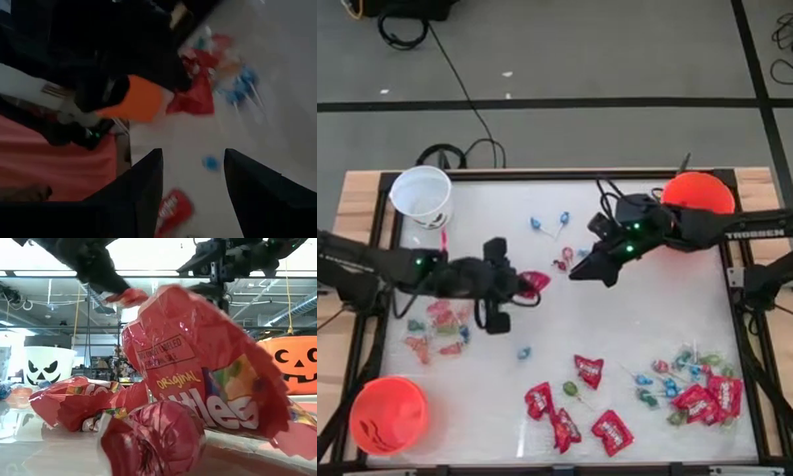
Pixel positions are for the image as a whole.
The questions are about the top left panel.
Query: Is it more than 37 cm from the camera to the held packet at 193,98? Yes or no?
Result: No.
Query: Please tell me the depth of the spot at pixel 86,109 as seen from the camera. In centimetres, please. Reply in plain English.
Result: Approximately 24.6 cm.
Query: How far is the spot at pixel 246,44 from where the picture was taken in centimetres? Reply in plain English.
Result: Its depth is about 37.3 cm.
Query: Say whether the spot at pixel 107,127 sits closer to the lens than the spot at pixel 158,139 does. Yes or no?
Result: No.
